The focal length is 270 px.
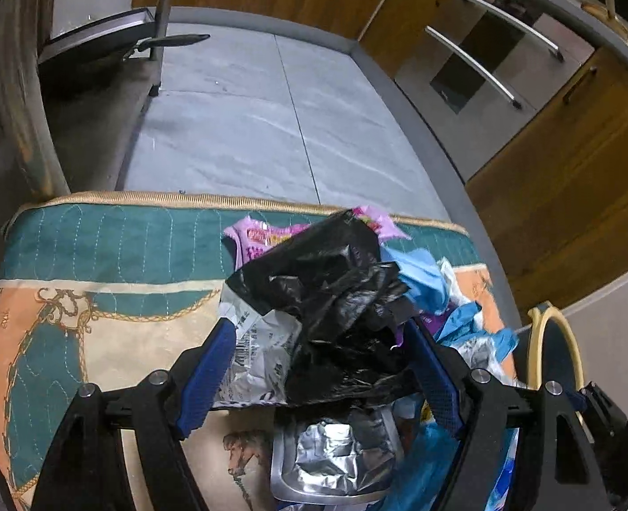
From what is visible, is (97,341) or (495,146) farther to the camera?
(495,146)

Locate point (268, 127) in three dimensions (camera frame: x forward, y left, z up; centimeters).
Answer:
(64.7, 11.8, 32.9)

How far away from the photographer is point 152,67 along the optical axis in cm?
44.7

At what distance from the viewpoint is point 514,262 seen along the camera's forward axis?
1.803ft

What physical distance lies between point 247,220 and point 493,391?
176 millimetres

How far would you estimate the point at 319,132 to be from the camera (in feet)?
2.34

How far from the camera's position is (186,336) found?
0.15 m

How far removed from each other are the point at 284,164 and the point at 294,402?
22.44 inches

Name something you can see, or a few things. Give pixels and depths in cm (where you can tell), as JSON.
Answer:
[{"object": "pink wrapper", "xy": [257, 239], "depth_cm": 18.3}, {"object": "patterned mat", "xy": [101, 310], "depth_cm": 13.7}, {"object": "crumpled black bag", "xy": [337, 283]}, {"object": "grey tiled floor", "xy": [257, 118], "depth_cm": 64.9}, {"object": "foil tray", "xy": [337, 452]}, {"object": "silver wrapper", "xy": [257, 350]}]

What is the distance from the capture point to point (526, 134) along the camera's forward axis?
48.3 centimetres

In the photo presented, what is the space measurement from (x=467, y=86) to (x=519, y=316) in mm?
687

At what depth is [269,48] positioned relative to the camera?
930mm

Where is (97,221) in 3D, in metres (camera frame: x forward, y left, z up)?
(0.155, 0.162, 0.025)

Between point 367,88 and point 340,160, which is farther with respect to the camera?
point 367,88

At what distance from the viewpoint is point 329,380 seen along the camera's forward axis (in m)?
0.10

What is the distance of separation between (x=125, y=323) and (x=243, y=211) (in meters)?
0.12

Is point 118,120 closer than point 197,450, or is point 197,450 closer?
point 197,450

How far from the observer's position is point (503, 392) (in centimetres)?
6.0
